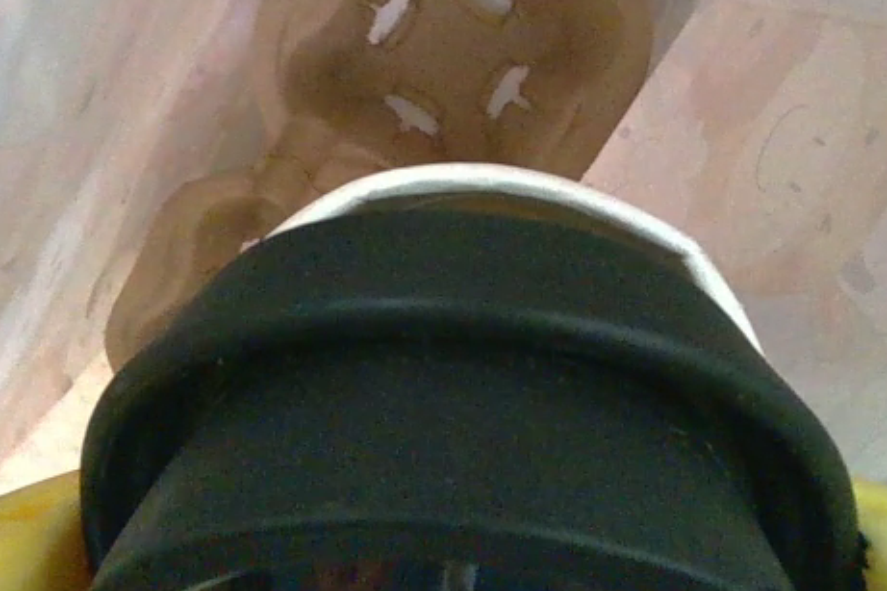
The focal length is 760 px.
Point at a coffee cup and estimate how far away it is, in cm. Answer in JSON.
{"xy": [470, 418], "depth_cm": 5.8}
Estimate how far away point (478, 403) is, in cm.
6.0
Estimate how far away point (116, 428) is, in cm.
7.1
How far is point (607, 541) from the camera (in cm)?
5.1
